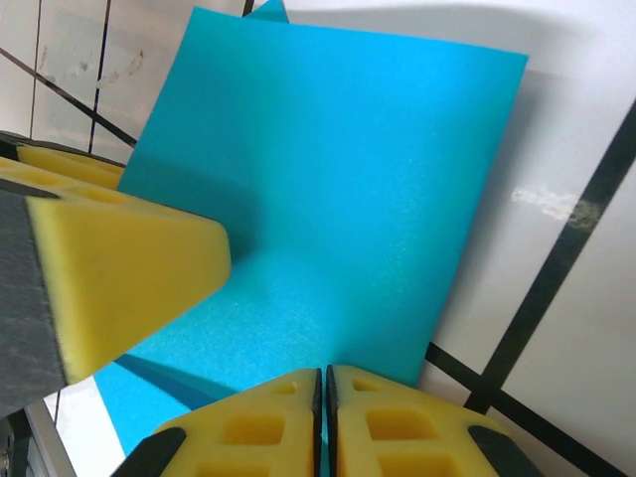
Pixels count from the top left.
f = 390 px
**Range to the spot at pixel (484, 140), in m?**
~0.070 m.

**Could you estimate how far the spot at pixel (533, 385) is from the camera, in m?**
~0.068 m.

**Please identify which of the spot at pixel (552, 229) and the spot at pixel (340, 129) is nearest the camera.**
The spot at pixel (552, 229).

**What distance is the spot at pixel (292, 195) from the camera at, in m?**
~0.095 m.

